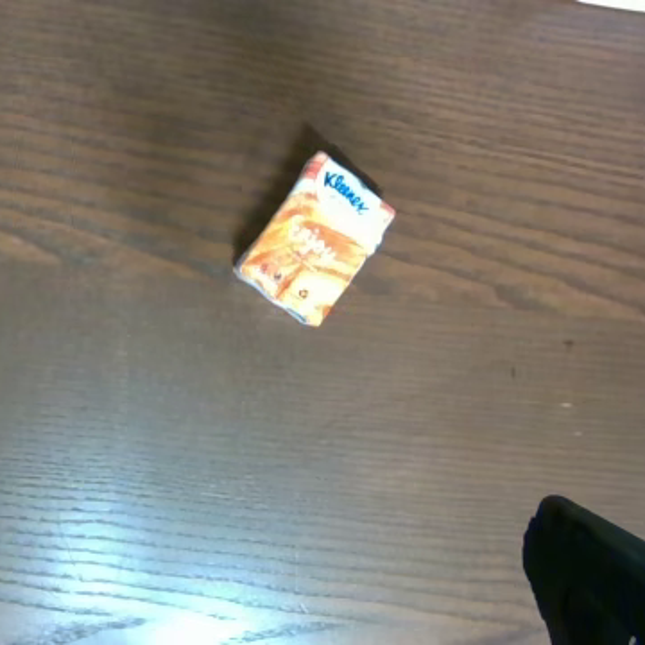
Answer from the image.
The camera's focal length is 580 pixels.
- Any idea how wide the packet near (x=316, y=244) is? A rough figure will do.
- Approximately 5 centimeters.
- Estimate depth: the packet near (x=316, y=244). A rough figure will do.
- Approximately 29 centimeters.
- Give an estimate of the overall length of the packet near (x=316, y=244). A rough figure will do.
- Approximately 8 centimeters.
